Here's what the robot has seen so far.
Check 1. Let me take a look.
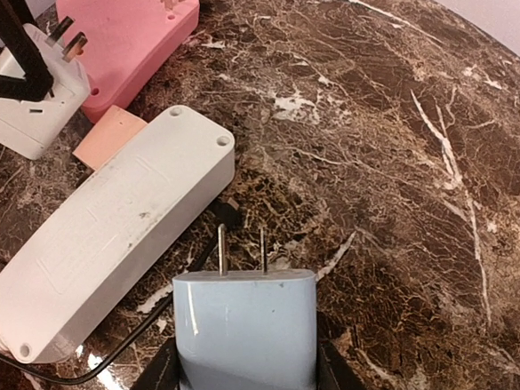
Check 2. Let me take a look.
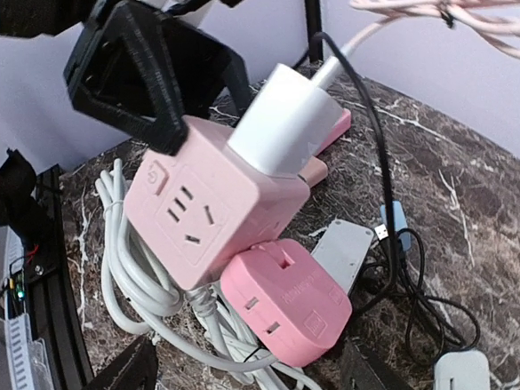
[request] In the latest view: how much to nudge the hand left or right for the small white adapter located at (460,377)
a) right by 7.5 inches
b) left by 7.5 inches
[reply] a)
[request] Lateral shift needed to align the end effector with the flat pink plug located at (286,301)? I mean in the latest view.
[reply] right by 0.6 inches
